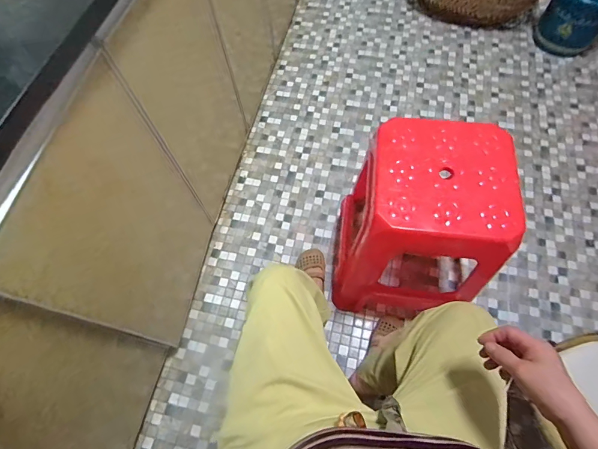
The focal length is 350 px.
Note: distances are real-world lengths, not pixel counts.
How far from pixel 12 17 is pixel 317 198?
36.29 inches

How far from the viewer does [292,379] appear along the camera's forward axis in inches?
22.28

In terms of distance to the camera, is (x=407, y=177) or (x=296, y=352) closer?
(x=296, y=352)

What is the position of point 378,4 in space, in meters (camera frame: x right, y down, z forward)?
(0.375, -1.037, 1.651)

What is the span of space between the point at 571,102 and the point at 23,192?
1.696 metres

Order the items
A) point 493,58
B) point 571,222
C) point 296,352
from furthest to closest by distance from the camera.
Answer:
point 493,58
point 571,222
point 296,352

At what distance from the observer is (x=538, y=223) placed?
3.800ft

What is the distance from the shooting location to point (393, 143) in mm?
781

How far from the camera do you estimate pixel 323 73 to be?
150.0cm

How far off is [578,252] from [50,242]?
1362 millimetres

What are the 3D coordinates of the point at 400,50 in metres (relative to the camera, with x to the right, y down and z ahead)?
(0.443, -0.756, 1.524)

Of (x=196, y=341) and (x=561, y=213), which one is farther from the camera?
(x=561, y=213)

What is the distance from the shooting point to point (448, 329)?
25.39 inches

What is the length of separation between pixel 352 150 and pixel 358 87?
0.316m

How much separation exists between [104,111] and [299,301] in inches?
18.61

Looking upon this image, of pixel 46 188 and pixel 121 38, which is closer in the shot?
pixel 46 188

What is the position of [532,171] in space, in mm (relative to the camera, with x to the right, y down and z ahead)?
(826, -186, 1241)

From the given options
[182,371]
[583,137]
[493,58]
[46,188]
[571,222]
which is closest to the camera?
[46,188]

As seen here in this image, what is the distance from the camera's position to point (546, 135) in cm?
128.4

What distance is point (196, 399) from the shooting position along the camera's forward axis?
993 millimetres

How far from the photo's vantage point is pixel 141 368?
0.939 metres

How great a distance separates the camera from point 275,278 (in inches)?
25.53

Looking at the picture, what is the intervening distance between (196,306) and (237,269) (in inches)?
6.68
